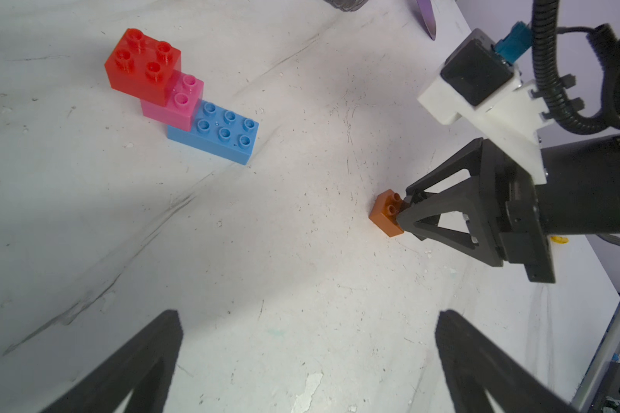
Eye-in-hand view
Figure out the distance from the fingertips to the longer light-blue brick. [cm] No need to be exact.
About 15 cm
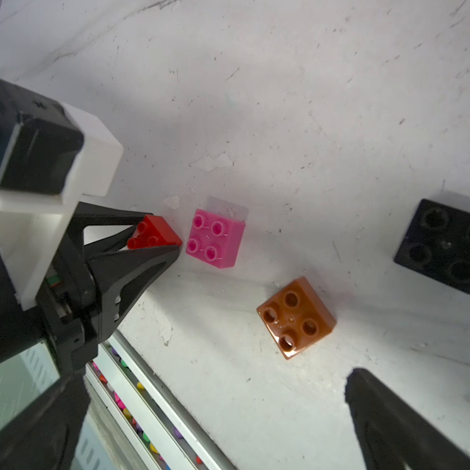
Figure out the distance from the fingertips to the pink brick located at column 214, row 238. [cm] No need to be exact.
About 10 cm
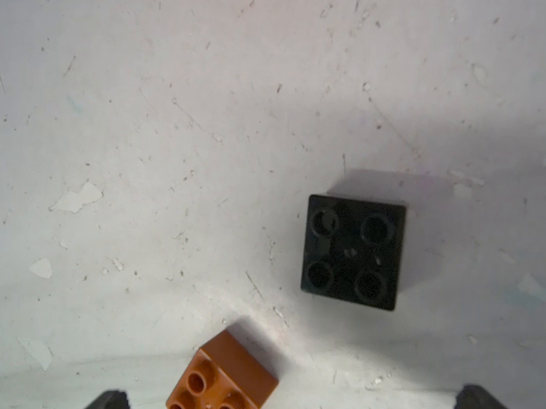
Figure out the distance from the fingertips to the orange-brown brick located at column 221, row 398. [cm] No need to be exact.
About 5 cm
